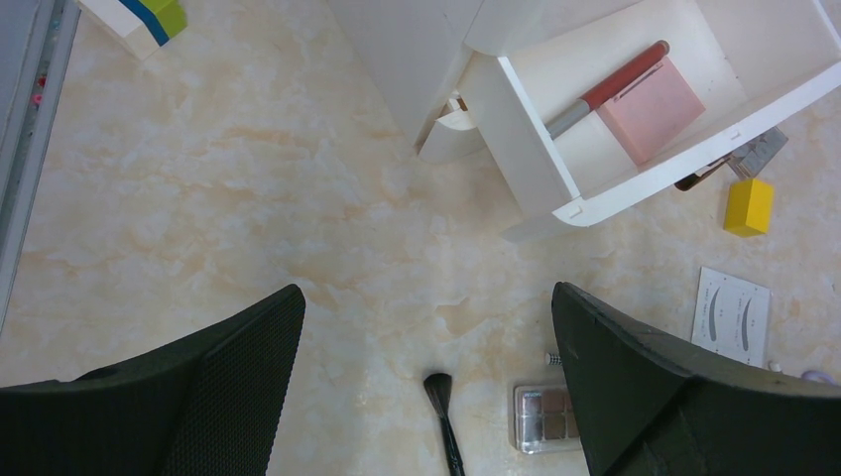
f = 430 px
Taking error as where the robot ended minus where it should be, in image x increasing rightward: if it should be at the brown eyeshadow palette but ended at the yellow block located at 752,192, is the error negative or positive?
positive
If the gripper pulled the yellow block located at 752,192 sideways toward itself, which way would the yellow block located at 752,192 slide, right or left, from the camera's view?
left
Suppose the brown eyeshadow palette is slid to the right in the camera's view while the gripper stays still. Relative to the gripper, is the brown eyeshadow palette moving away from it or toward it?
away from it
